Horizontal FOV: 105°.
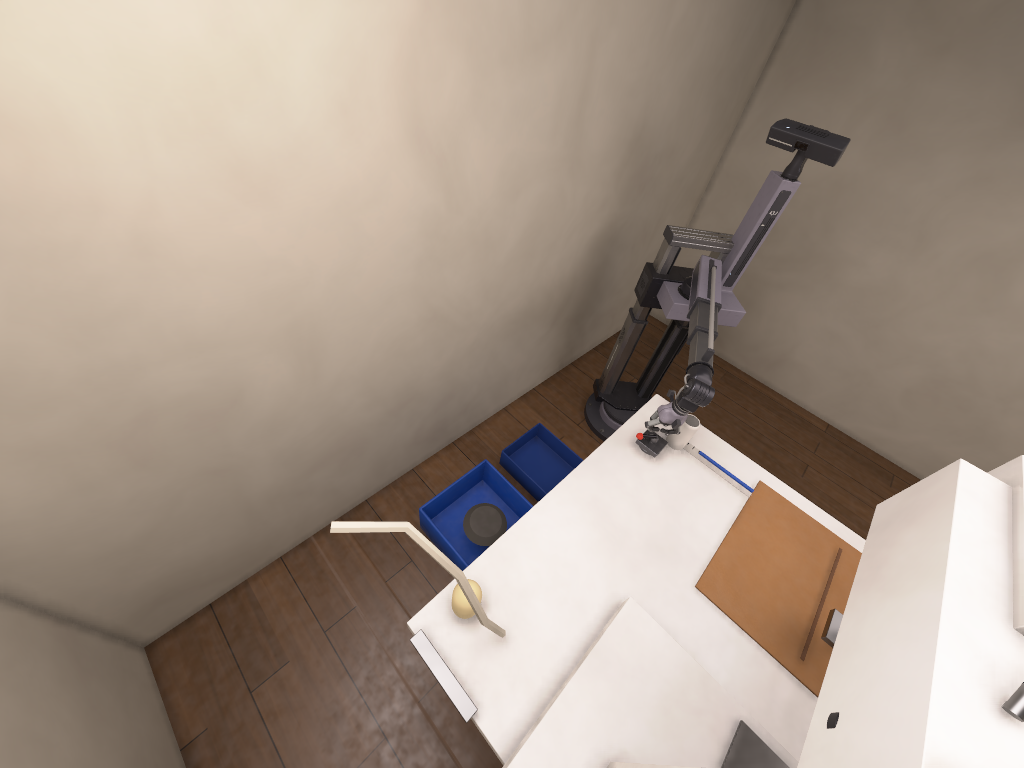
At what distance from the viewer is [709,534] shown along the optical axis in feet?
4.269

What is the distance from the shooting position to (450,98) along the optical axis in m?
1.045

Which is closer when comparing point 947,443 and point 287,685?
point 287,685

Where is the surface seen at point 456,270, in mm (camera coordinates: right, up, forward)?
(-207, 424, 1456)

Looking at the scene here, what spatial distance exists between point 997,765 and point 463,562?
58.01 inches

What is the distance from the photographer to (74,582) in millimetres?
1112

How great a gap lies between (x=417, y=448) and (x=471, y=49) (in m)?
1.638

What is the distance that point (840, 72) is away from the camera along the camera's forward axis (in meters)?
2.059

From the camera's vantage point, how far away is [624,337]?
2.205m

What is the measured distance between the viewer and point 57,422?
0.854 m

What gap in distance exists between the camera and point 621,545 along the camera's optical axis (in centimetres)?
123.3

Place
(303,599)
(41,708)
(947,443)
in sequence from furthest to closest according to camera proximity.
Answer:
(947,443)
(303,599)
(41,708)

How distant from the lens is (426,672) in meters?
1.545

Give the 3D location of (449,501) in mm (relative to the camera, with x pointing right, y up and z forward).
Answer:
(-317, -597, 1980)

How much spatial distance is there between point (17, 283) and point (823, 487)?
343.8cm

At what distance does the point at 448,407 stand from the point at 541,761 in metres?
1.433

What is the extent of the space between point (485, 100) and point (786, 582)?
171.5cm

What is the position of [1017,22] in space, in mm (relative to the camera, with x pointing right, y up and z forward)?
(2134, 1526, 1646)

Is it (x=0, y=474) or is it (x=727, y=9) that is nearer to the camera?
(x=0, y=474)

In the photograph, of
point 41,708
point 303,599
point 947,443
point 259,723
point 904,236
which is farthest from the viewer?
point 947,443

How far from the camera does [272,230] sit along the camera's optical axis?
0.929 meters

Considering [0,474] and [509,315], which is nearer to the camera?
[0,474]

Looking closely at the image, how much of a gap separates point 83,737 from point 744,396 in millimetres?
3524
